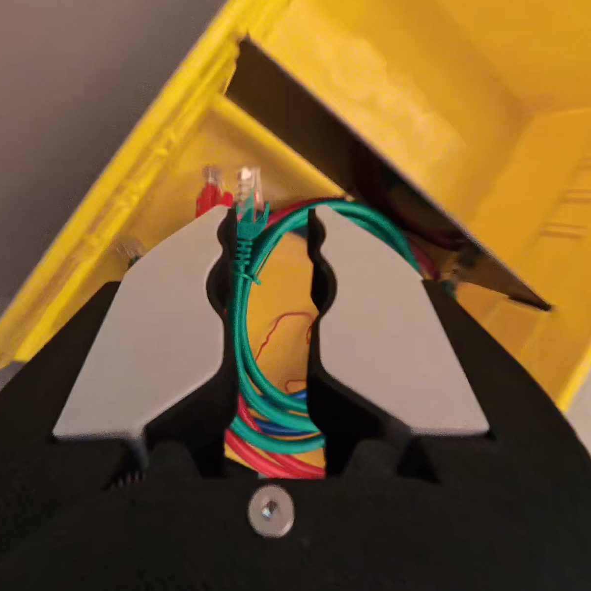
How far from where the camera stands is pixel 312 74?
0.709ft

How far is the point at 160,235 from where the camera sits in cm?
21.0

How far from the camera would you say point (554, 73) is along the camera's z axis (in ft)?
0.76

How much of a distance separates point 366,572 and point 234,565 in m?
0.01

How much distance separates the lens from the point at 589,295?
203 millimetres

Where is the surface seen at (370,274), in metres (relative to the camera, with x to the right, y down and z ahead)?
(0.018, -0.006, 0.098)

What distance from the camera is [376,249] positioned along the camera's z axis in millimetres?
106

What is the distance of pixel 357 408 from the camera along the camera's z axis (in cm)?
7.2

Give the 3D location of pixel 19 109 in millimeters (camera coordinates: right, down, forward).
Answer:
(-136, -93, 177)

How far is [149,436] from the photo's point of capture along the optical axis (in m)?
0.07

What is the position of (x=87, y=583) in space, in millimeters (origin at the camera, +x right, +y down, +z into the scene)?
(-23, 31, 49)

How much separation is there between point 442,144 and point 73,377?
25.8cm

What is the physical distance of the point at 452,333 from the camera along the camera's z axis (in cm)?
8.5

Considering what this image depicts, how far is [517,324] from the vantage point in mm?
223

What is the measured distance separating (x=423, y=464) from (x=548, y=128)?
0.28 metres

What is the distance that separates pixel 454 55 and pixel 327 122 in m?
0.15
